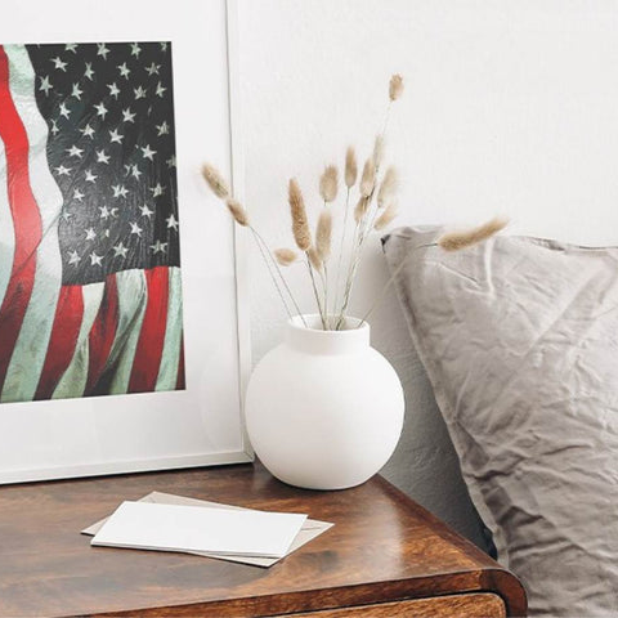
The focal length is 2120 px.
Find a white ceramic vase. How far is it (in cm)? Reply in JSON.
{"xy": [323, 406], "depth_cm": 165.8}
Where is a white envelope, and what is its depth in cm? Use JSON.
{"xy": [264, 563], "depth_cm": 151.3}
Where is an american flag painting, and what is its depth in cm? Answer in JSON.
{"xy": [58, 222], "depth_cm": 169.8}
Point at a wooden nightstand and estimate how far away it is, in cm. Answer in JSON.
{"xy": [125, 581], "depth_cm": 147.7}
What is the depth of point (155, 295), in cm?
173.0
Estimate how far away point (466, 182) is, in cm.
188.5
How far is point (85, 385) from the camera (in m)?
1.714
